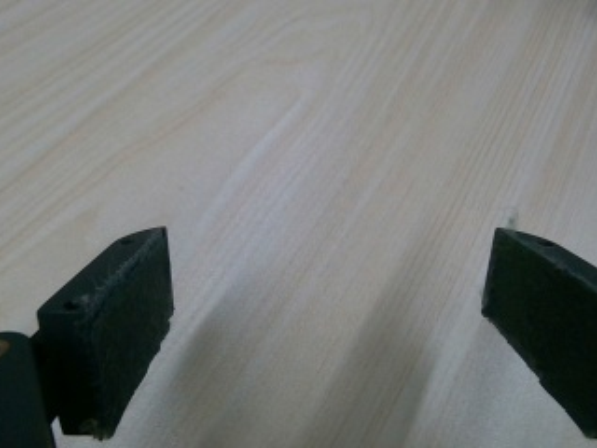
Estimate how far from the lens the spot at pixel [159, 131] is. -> 15.0 centimetres
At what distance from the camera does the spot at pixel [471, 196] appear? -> 14.5 centimetres
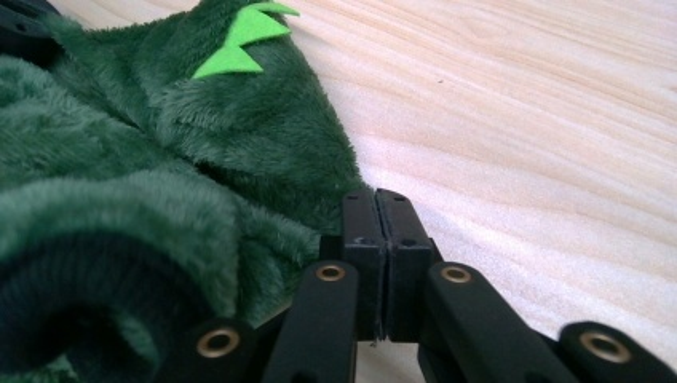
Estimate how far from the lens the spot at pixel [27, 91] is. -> 10.5 centimetres
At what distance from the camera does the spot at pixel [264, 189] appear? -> 9.5 centimetres
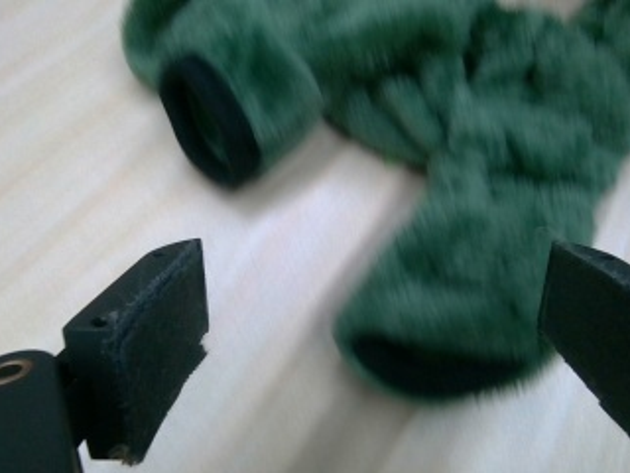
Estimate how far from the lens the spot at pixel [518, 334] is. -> 11.6 centimetres
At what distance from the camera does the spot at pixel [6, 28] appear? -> 21.1 centimetres
